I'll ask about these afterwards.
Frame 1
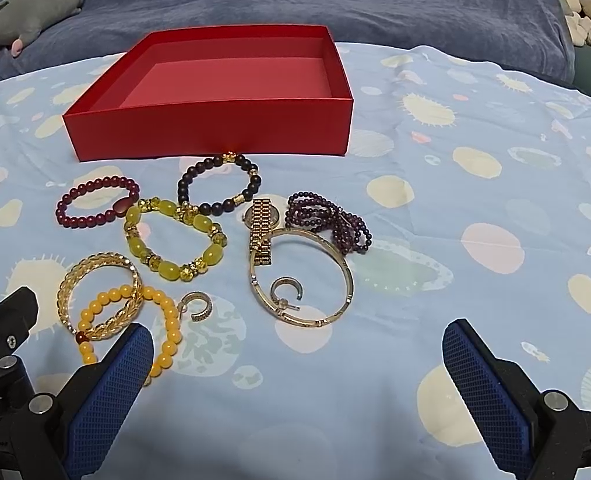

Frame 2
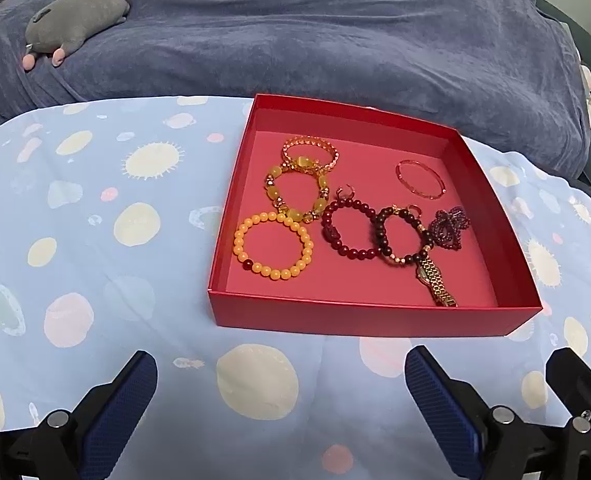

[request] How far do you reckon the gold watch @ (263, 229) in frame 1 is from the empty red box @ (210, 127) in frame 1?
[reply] ~10.3 centimetres.
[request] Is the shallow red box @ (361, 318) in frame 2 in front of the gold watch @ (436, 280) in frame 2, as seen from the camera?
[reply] Yep.
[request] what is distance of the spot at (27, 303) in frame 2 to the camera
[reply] ~18.8 centimetres.
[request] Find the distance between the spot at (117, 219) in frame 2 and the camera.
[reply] ~25.3 centimetres.
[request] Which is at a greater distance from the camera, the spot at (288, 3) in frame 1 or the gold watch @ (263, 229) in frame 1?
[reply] The spot at (288, 3) in frame 1.
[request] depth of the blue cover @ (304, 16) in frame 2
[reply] ~87.9 centimetres.
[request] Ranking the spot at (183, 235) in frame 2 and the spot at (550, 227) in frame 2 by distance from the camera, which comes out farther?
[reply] The spot at (550, 227) in frame 2.
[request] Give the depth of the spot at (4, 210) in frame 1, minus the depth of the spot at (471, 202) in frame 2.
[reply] -6.5 centimetres.
